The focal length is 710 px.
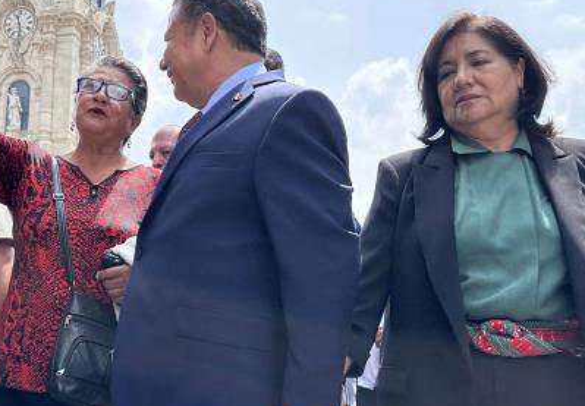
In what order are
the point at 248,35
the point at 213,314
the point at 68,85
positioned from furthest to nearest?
the point at 68,85 > the point at 248,35 > the point at 213,314

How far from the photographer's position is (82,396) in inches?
91.3

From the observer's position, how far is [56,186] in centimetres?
263

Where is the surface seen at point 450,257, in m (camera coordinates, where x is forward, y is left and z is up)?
(2.26, -0.48, -0.17)

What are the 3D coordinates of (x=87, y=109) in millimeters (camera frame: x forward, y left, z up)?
(2757, 811, 373)

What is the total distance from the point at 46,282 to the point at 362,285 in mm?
1154

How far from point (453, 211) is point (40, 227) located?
1463 millimetres

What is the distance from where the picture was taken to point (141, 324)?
1875 mm

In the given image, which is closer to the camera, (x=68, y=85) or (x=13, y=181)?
(x=13, y=181)

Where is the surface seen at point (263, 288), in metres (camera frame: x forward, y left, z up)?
(1.88, 0.08, -0.22)

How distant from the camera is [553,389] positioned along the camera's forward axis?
7.18 ft

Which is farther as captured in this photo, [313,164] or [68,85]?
[68,85]

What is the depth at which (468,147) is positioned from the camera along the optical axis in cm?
253

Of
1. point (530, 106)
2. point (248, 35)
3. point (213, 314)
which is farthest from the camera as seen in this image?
point (530, 106)

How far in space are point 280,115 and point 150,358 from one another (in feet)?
2.41

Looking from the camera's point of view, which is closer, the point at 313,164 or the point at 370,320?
the point at 313,164

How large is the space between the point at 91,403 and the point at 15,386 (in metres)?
0.30

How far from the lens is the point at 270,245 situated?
1.92m

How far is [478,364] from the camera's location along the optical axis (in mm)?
2203

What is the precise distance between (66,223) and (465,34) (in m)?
1.57

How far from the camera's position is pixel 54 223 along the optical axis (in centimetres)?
257

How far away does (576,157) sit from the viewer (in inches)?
100.0

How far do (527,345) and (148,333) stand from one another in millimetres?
1132
